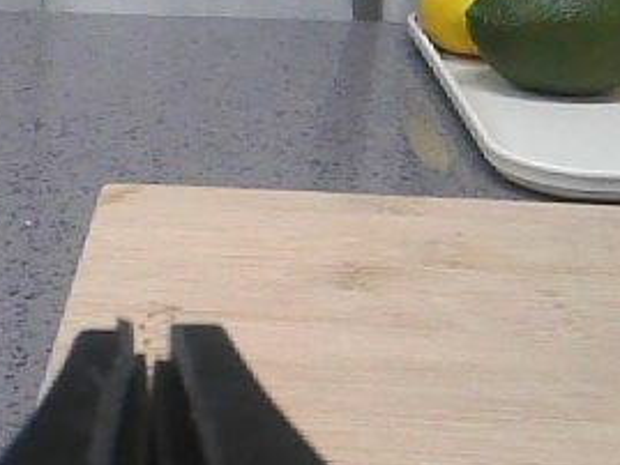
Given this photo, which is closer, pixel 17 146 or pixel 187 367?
pixel 187 367

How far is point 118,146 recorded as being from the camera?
1.535 ft

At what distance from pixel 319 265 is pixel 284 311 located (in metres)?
0.031

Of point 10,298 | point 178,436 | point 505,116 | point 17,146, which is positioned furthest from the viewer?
point 505,116

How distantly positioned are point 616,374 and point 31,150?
254mm

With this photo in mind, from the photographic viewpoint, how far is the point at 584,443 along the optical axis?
27.0 centimetres

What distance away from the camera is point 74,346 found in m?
0.116

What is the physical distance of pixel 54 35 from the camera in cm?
62.7

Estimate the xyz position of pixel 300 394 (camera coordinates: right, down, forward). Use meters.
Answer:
(-0.003, 0.039, 0.277)

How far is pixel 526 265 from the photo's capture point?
0.354 meters

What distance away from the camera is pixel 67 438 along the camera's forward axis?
0.308 feet

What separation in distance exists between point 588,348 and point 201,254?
0.362 ft

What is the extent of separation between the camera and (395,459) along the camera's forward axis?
25.8cm

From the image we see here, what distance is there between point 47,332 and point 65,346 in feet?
0.123

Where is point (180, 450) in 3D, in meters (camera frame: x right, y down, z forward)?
(-0.012, 0.019, 0.102)

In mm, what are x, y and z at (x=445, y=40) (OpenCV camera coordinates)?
(71, -101, 604)

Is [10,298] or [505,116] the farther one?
[505,116]

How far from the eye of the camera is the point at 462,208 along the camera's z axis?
389 mm

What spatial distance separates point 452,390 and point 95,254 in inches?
4.49

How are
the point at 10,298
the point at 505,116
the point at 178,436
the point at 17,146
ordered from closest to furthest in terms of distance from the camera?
the point at 178,436, the point at 10,298, the point at 17,146, the point at 505,116

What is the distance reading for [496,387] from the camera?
288 mm

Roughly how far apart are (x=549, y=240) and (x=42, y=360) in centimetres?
16.4
